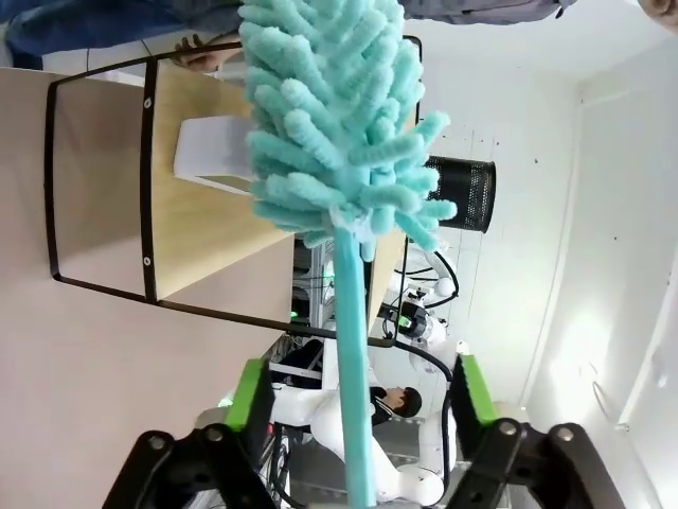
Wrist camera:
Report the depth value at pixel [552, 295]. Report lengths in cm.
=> 331.5
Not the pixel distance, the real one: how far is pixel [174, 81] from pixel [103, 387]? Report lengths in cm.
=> 39.4
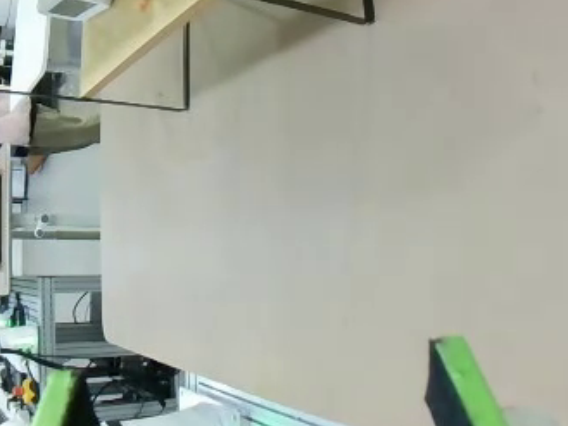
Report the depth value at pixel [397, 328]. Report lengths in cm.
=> 53.2
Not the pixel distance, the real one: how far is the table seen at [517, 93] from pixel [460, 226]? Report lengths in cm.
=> 11.3
